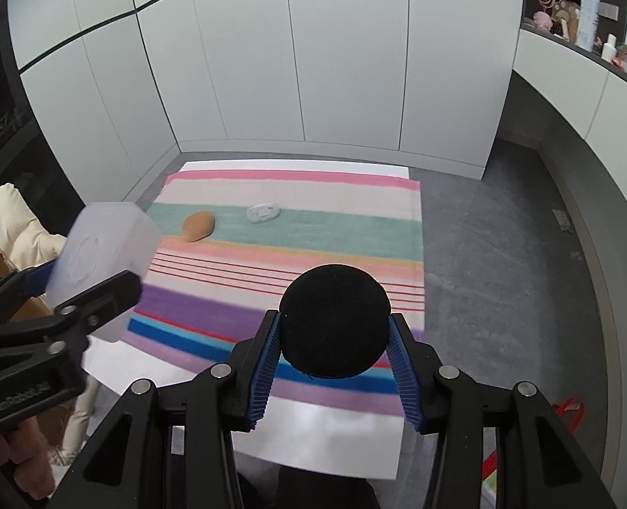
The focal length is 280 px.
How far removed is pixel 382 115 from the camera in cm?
108.7

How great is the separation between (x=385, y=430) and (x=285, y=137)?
136.6cm

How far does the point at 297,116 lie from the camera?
3.986 feet

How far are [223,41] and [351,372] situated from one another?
1409mm

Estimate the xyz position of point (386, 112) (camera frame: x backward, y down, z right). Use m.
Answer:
(-1.071, -0.624, 0.316)

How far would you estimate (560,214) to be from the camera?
0.973 metres

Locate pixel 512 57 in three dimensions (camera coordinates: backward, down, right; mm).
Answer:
(-641, -764, 753)

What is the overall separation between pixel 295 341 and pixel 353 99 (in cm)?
120.5

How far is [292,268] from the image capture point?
40.9 cm

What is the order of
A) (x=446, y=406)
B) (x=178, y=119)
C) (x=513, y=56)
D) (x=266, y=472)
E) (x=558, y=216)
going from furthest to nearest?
1. (x=178, y=119)
2. (x=558, y=216)
3. (x=513, y=56)
4. (x=266, y=472)
5. (x=446, y=406)

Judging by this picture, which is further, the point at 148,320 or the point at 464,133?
the point at 464,133

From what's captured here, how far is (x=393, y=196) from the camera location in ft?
1.578

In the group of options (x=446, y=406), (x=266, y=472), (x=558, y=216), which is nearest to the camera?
(x=446, y=406)

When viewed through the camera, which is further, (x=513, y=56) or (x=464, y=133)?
(x=464, y=133)

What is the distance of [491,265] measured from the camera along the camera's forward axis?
87.7cm

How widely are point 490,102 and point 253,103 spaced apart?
1.112 m

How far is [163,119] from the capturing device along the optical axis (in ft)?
4.515

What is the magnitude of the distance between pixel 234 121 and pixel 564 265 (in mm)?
1766

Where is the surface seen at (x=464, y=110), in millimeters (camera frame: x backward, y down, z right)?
(-925, -611, 634)

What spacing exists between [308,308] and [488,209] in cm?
123.3

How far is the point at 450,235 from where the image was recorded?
3.224ft

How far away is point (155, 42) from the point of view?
0.970 metres

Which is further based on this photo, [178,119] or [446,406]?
[178,119]
